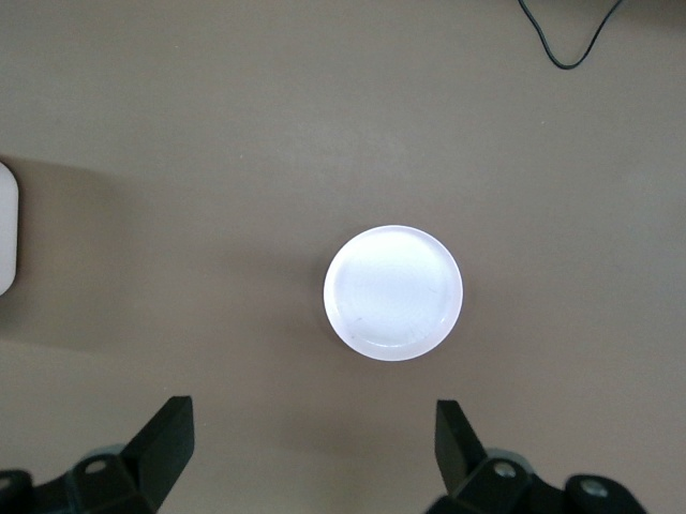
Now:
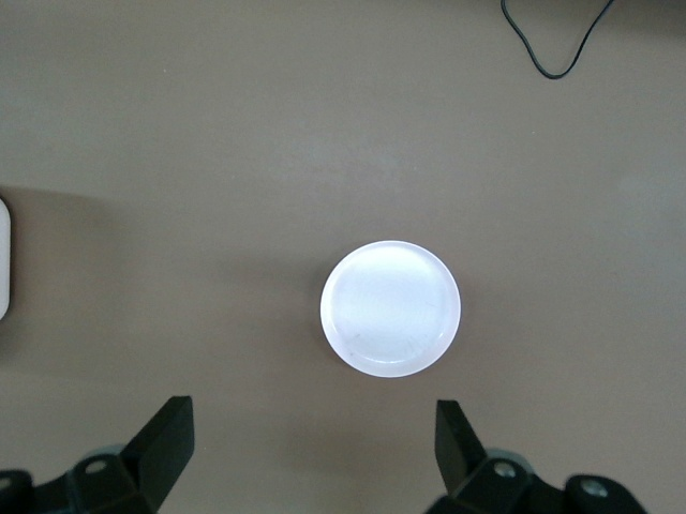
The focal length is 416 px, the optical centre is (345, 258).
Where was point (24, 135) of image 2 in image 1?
[33, 107]
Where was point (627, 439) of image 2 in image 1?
[621, 430]
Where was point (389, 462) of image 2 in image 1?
[386, 444]
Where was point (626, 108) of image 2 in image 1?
[637, 101]
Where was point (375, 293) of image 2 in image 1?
[379, 278]
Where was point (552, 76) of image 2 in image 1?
[564, 66]
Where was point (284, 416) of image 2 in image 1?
[284, 395]
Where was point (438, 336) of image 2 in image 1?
[440, 322]
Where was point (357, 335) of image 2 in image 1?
[359, 318]
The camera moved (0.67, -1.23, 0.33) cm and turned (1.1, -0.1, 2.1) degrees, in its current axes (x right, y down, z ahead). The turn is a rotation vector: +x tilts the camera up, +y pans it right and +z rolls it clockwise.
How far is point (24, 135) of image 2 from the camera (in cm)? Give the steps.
In image 1: (33, 107)
Lens distortion: small
With the camera's turn undone = (33, 107) rotated by (-1.1, 0.1, -2.1) degrees = (31, 128)
Disparity in x = 31 − 24 = 7 px, too small to triangulate
Estimated depth ≈ 55.3 cm
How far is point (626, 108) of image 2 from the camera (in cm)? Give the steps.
In image 1: (637, 101)
Lens distortion: small
With the camera's turn undone = (637, 101) rotated by (-1.1, 0.1, -2.1) degrees = (630, 99)
Disparity in y = 99 − 108 = -9 px, too small to triangulate
Estimated depth ≈ 53.3 cm
